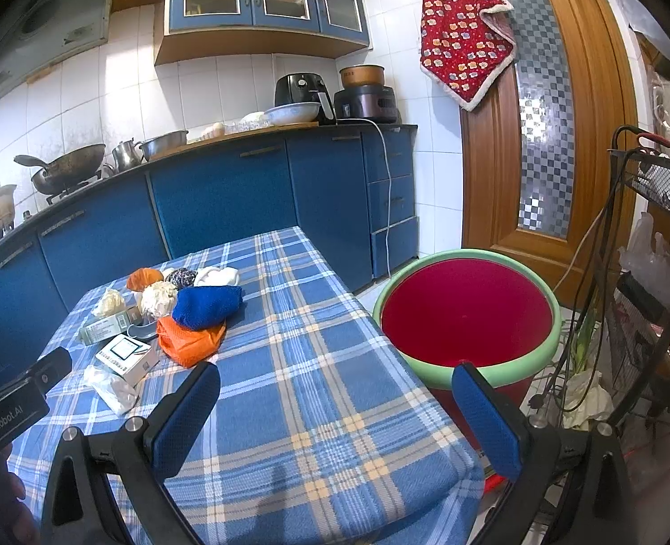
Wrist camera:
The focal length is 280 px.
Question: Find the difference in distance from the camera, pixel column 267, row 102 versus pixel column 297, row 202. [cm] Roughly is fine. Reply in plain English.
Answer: 27 cm more distance.

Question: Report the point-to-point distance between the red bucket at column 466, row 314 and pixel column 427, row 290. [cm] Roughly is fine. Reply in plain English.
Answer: It comes to 9 cm.

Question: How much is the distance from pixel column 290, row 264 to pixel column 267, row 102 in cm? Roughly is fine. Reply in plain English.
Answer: Approximately 125 cm.

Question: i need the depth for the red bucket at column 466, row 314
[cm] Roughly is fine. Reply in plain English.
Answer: Roughly 43 cm from the viewpoint.

